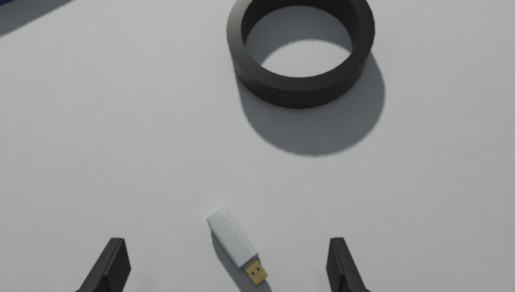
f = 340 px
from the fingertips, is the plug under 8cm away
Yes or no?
yes
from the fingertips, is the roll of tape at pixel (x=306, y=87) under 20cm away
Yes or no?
yes
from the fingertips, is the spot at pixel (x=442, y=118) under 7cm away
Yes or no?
no
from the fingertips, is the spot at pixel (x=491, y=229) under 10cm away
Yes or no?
no
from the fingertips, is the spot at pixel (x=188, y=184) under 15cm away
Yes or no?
yes
